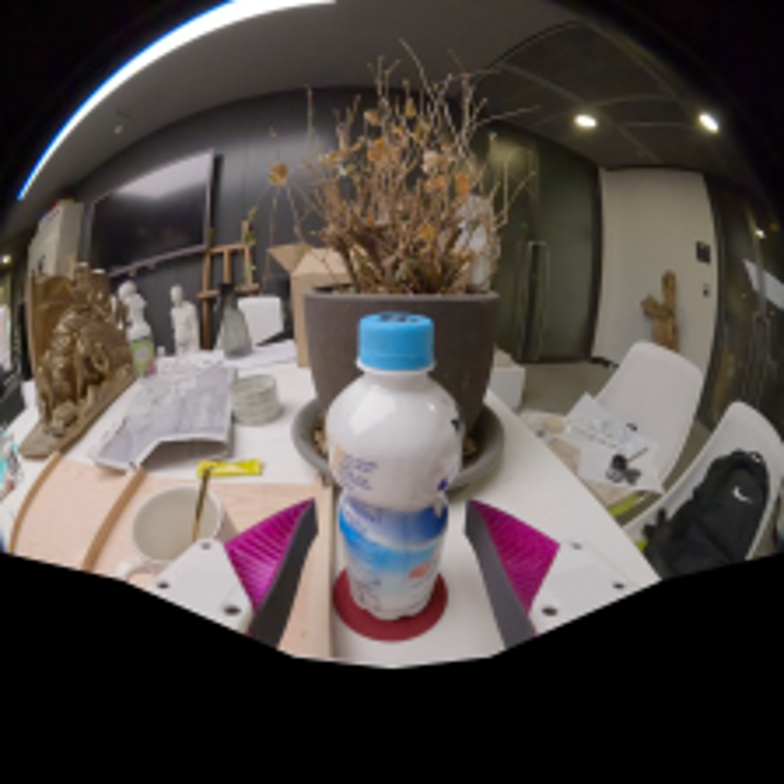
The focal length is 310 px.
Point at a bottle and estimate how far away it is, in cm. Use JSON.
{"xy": [393, 435], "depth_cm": 11.2}
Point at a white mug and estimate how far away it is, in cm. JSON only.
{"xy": [166, 519], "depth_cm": 18.0}
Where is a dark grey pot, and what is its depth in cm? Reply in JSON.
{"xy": [463, 323], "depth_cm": 26.7}
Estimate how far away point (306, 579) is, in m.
0.209
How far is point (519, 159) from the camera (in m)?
2.208
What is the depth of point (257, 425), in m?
0.441
